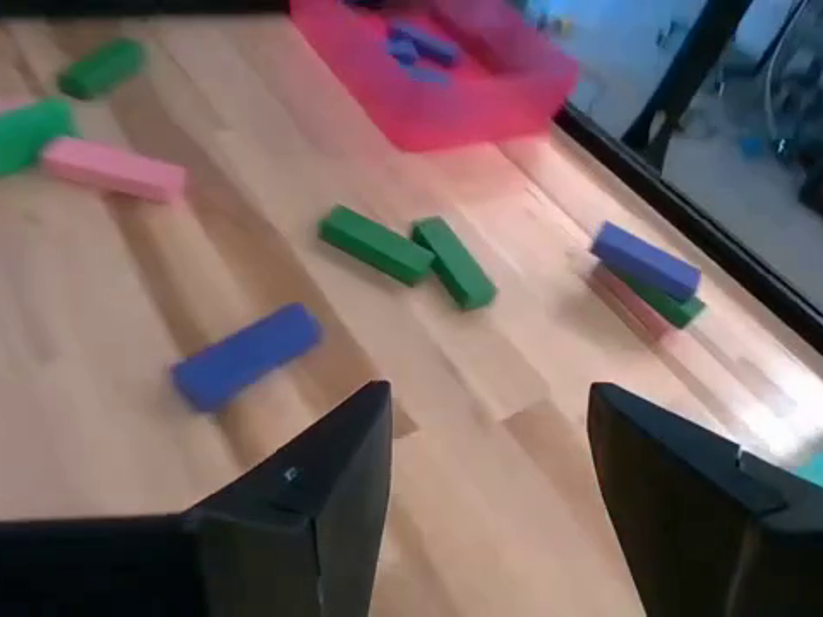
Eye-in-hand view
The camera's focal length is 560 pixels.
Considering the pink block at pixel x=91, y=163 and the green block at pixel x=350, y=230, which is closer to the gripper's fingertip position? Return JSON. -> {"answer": "green block"}
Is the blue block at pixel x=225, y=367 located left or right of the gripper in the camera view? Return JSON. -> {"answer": "left"}
